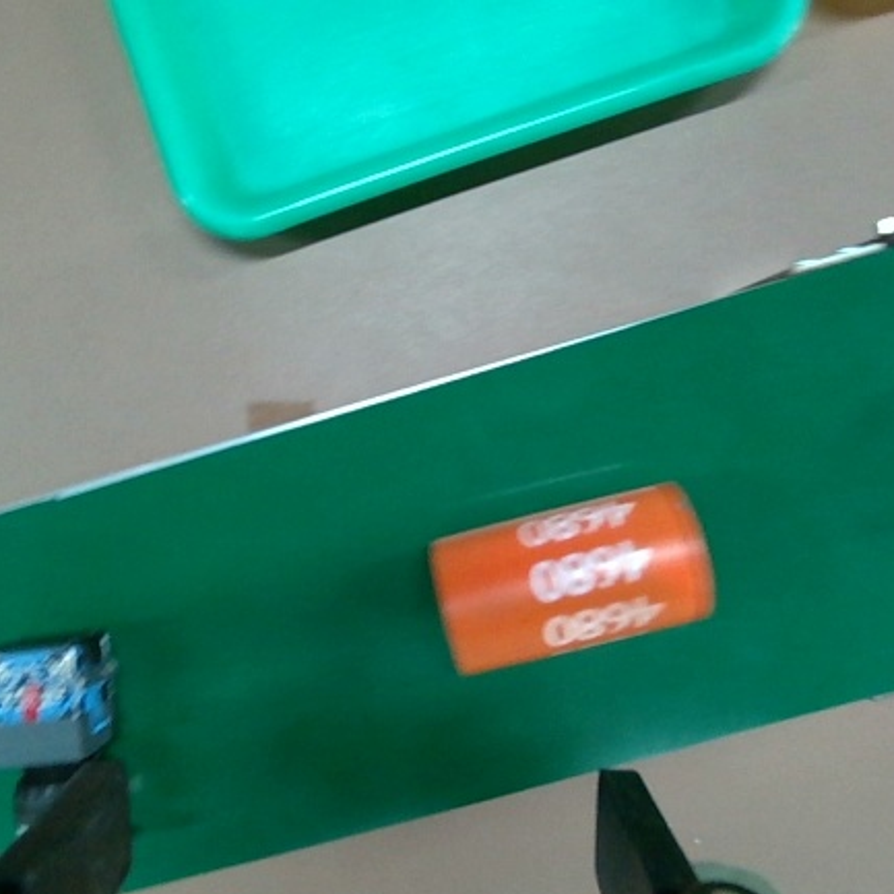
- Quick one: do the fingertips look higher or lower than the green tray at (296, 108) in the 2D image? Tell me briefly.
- In the 2D image, the fingertips appear lower than the green tray at (296, 108).
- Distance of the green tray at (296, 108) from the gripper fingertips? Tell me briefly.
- Estimated at 279 mm.
